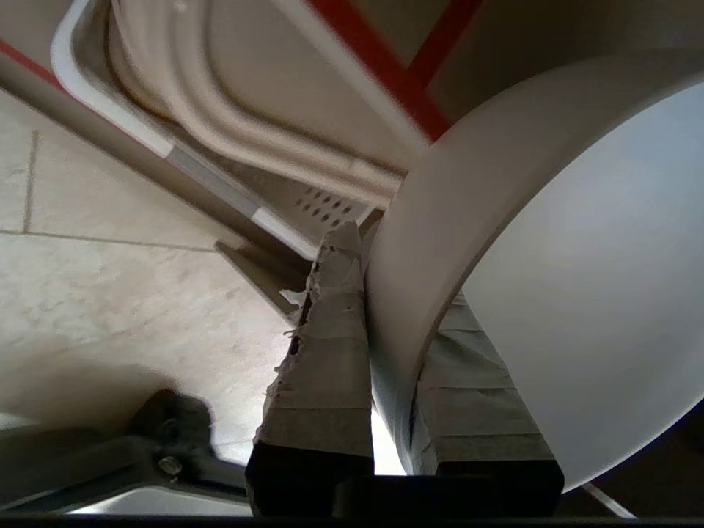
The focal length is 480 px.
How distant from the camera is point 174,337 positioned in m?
0.656

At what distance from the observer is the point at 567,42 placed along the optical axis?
16.9 cm

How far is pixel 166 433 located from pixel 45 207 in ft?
0.925

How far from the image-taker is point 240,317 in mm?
703

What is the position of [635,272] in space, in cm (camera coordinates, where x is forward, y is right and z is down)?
(19.3, 11.4, 0.3)

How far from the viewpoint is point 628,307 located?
200 mm

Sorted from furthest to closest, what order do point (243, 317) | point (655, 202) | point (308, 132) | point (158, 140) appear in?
1. point (243, 317)
2. point (158, 140)
3. point (308, 132)
4. point (655, 202)

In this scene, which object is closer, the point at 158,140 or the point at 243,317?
the point at 158,140

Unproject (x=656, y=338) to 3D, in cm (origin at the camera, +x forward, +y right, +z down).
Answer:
(20.0, 12.7, 3.1)

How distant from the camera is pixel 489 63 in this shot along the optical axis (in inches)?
6.13

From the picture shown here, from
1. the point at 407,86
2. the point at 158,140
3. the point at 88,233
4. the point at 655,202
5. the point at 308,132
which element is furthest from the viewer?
the point at 88,233

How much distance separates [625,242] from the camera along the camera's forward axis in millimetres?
187

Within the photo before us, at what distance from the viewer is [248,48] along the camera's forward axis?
207 mm

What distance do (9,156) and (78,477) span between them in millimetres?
328

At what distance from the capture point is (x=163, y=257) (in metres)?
0.608

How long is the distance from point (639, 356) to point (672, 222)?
0.059 meters

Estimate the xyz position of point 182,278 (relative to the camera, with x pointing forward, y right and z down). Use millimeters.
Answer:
(633, -226, 19)

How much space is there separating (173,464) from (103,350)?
0.210 meters

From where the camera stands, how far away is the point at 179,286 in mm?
633

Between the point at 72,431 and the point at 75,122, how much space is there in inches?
15.73

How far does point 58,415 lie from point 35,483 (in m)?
0.204

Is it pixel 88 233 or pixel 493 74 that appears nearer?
pixel 493 74

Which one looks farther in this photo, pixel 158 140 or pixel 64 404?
pixel 64 404
